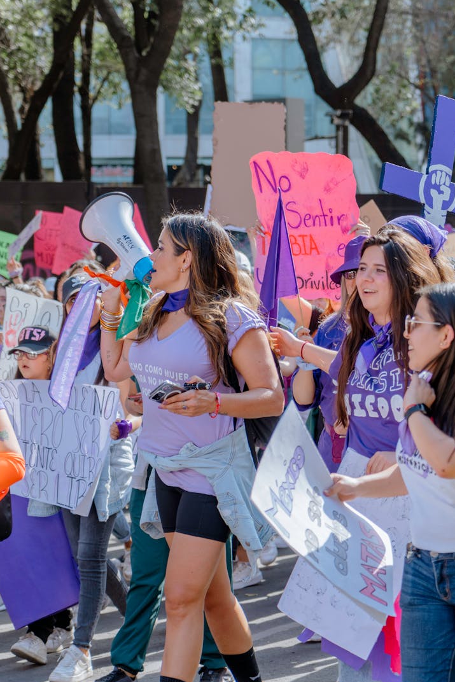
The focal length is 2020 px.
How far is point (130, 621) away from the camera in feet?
27.2

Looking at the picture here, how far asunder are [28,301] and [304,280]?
9.40ft

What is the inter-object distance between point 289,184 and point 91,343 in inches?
61.8

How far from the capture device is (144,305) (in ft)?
25.7

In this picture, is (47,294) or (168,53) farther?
(168,53)

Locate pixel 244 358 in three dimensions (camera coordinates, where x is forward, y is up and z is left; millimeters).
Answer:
(7082, -61, -58)

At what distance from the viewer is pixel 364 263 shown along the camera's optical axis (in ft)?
21.7

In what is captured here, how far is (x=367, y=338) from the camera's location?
270 inches

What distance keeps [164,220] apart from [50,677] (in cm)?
229

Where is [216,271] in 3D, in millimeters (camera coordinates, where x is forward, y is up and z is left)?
(7367, 252, 39)

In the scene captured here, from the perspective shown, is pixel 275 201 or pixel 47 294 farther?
pixel 47 294

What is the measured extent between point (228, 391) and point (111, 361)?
1132 mm

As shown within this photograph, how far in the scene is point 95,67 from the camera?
143 feet

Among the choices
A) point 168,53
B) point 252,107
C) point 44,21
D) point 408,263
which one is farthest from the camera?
point 44,21

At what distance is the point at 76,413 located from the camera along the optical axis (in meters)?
9.44

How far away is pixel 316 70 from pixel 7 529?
22.8 metres

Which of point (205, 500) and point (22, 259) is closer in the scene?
point (205, 500)

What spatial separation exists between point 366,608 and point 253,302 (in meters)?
2.10

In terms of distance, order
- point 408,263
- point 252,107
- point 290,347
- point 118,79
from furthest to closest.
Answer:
point 118,79 > point 252,107 > point 290,347 > point 408,263

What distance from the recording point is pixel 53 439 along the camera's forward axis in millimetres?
9640

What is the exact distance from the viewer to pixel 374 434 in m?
6.58

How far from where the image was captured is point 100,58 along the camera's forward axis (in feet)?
139

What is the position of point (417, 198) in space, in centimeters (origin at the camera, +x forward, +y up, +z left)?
(906, 64, -85)
